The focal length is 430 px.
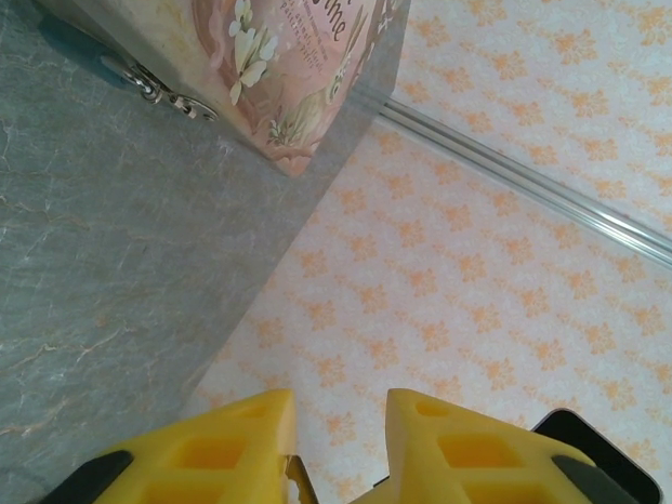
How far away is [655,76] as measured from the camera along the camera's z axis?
1.696 ft

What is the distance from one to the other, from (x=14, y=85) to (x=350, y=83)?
6.81 inches

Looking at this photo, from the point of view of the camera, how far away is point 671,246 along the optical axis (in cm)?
74.0

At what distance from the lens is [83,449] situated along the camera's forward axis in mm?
400

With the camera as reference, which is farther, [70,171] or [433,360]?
[433,360]

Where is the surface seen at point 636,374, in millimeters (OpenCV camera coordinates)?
(508, 207, 714)

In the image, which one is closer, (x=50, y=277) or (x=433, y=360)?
(x=50, y=277)

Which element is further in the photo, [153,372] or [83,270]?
[153,372]

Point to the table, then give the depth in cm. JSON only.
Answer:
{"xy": [113, 273], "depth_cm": 29.7}

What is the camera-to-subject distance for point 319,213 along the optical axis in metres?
0.79

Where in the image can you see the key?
(297,479)

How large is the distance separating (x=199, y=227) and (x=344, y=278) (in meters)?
0.41

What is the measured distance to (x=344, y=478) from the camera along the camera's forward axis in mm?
673

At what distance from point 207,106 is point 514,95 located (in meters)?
0.63

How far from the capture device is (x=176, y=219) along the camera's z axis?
1.102 feet

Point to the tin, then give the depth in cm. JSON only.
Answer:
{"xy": [297, 54], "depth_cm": 18.7}

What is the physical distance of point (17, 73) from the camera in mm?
170

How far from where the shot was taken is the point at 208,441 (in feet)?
0.23

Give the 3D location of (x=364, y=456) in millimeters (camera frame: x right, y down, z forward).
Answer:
(45, 329, 681)

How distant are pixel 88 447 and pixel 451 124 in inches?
29.15
